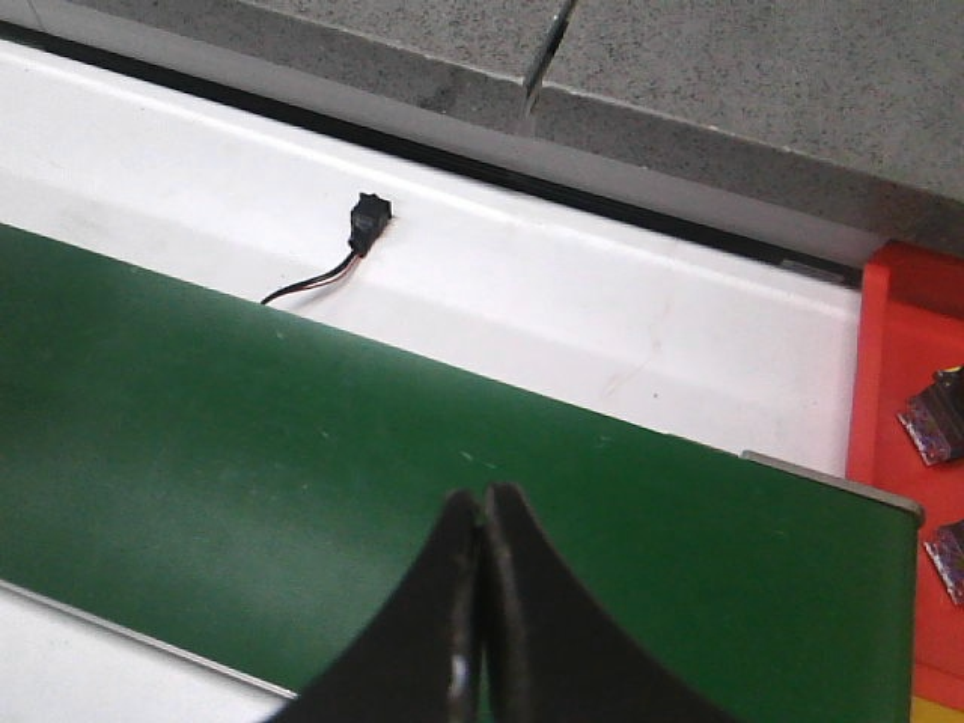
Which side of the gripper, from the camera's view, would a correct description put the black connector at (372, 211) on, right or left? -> Left
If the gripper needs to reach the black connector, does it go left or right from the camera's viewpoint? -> Left
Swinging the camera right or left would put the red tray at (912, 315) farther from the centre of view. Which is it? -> Left
